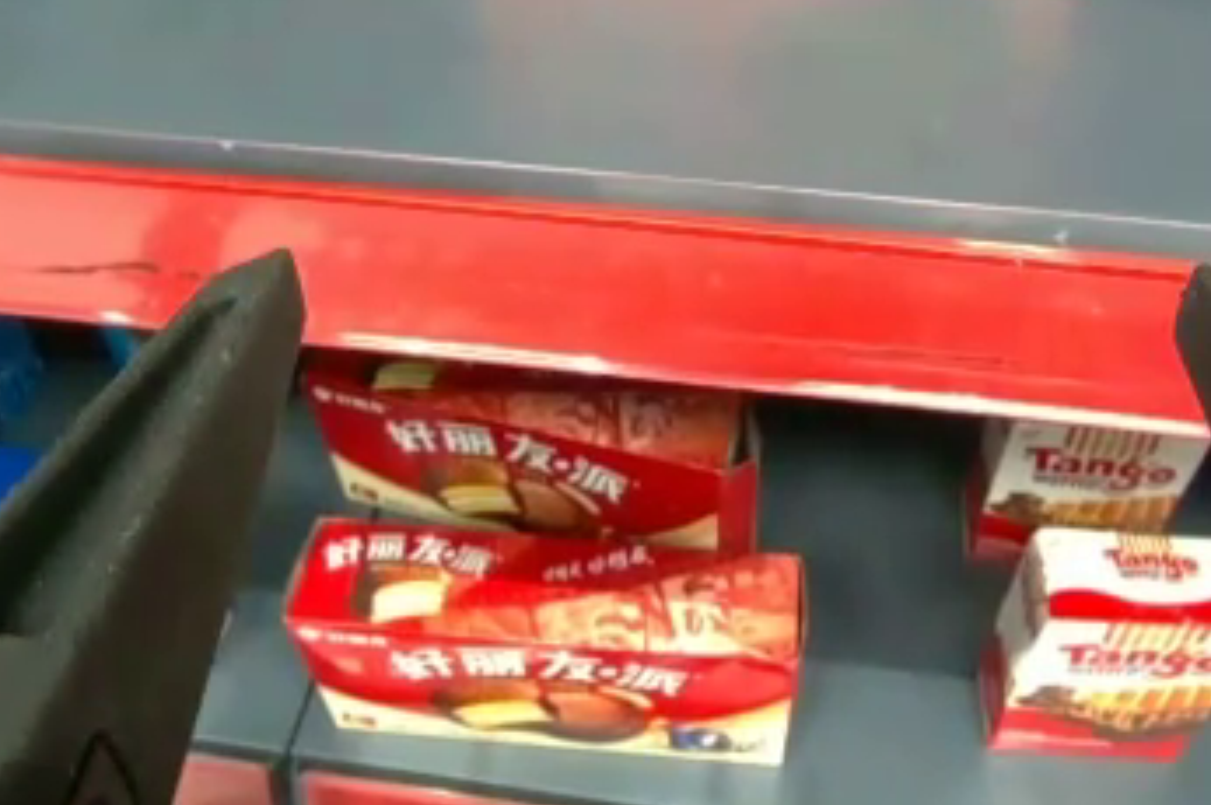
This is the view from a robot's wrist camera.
Q1. If you measured the red box at pixel (481, 638) with a tape, what would you get along its longest side? Round it. Write numbers in words.
A1. Twenty-three centimetres.

